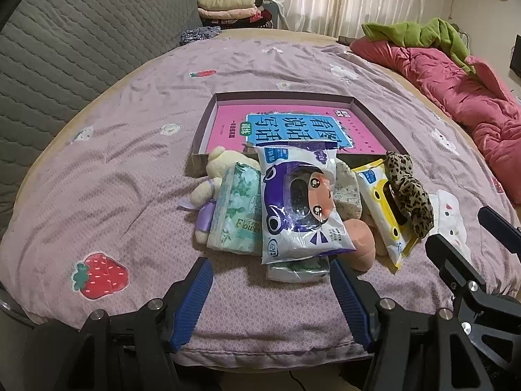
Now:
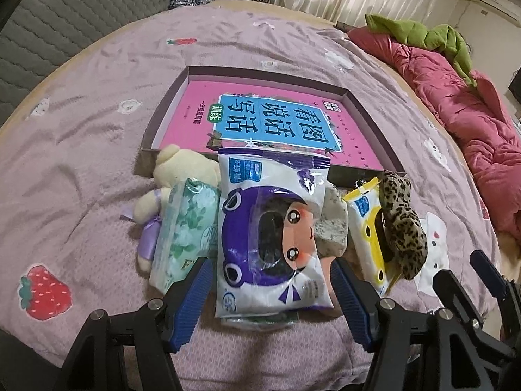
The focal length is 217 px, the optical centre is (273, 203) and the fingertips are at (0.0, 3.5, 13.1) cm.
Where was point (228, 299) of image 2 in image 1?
[271, 244]
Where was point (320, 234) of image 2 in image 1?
[339, 199]
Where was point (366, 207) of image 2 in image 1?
[373, 178]
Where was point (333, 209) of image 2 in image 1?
[345, 179]
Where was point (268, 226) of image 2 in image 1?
[297, 190]
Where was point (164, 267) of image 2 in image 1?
[221, 227]
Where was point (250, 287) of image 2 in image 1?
[288, 232]
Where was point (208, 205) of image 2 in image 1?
[253, 180]
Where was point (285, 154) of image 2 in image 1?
[304, 142]
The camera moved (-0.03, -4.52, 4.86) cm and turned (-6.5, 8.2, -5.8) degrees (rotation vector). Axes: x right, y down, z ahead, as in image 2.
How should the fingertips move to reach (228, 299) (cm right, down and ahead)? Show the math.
Same point in image 1: (271, 244)
Lens distortion: too large to triangulate
Estimated depth ≈ 11.9 cm
Right of the camera ≈ -2.7 cm
Down from the camera ≈ 5.7 cm
From the fingertips = (right, down, depth) - fingertips = (-2.7, 5.7, 11.9) - (0.0, 3.5, 13.1) = (-2.7, 2.2, -1.2) cm
Is that point where the fingertips would close? no
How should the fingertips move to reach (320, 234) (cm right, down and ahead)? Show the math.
Same point in image 1: (339, 199)
Lens distortion: small
With the camera's turn undone = (339, 199) rotated by (6.5, -8.2, 5.8) degrees = (308, 180)
Disparity in y = 180 - 234 = -54 px
Pixels from centre = 180 - 203 = -23 px
Depth = (focal length · move down - pixels from centre · move ahead) / disparity = (217 · (-4.52) - (-23) · 4.86) / (-54) = (-980.84 - (-111.78)) / (-54) = -869.06 / (-54) = 16.1 cm
Right of the camera ≈ 3.6 cm
Down from the camera ≈ 2.4 cm
From the fingertips = (right, down, depth) - fingertips = (3.6, 2.4, 16.1) - (0.0, 3.5, 13.1) = (3.6, -1.1, 3.0) cm
Is that point where the fingertips would close? no
